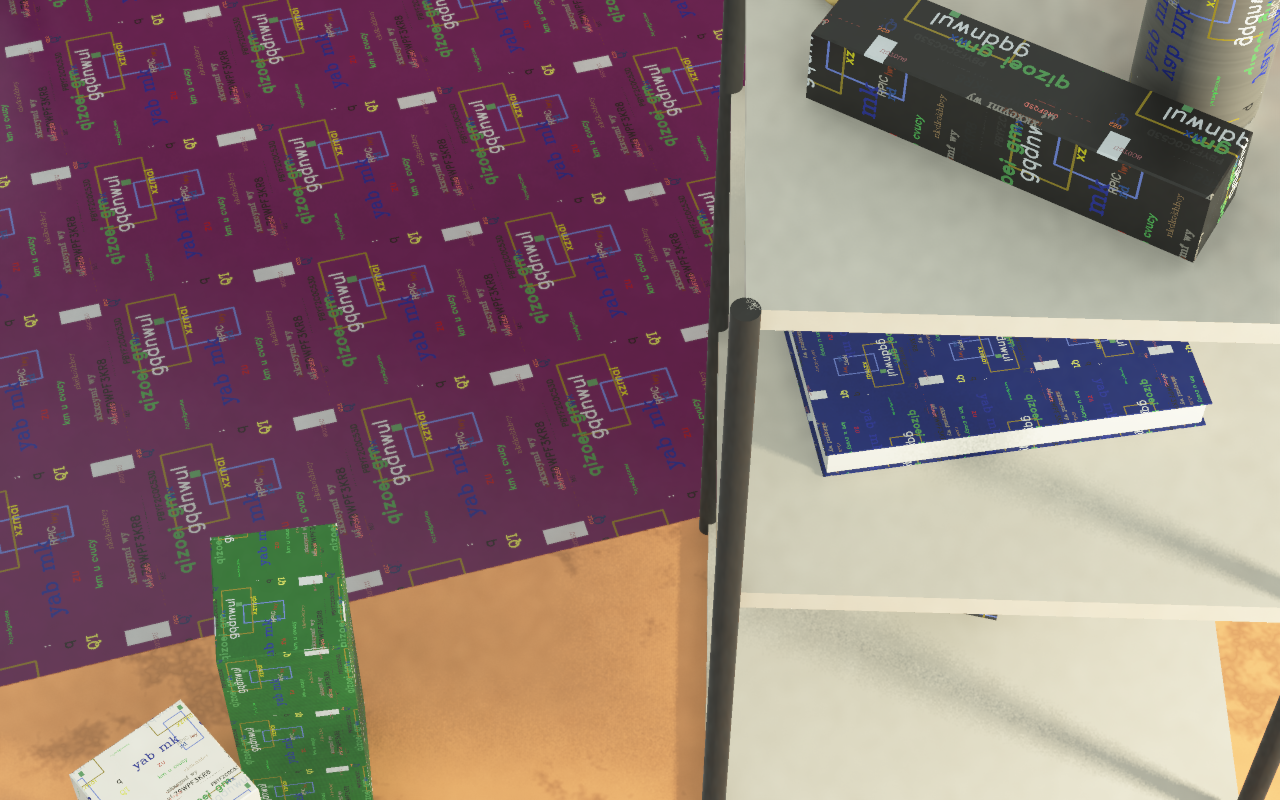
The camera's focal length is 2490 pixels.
Input: distance from camera to the box at <1030, 118>? Roughly is fine.
Output: 95 cm
Input: Which of the spot at pixel <119, 752> and the spot at pixel <1168, 331> is the camera farther from?
Output: the spot at pixel <119, 752>
Input: What's the distance from my viewpoint to the spot at pixel <466, 226>? Roughly is fine.
Output: 266 cm
Input: Find the real distance, not the image one, between the spot at pixel <801, 228> and the box at <1030, 118>. Roughly is fine.
Output: 10 cm
Input: From where the camera sits, does the spot at pixel <991, 362> lie nearer than the spot at pixel <696, 659>? Yes or no?
Output: yes
Input: Range to the spot at pixel <801, 228>? Roughly is fine.
Output: 97 cm
Input: What distance is the spot at pixel <1254, 524> from the camera at? Roughly is fine.
Output: 112 cm
Input: How far would I have to move to get from the spot at pixel <1168, 331> to the spot at pixel <1254, 524> in a straight line? Roughly is fine.
Output: 21 cm
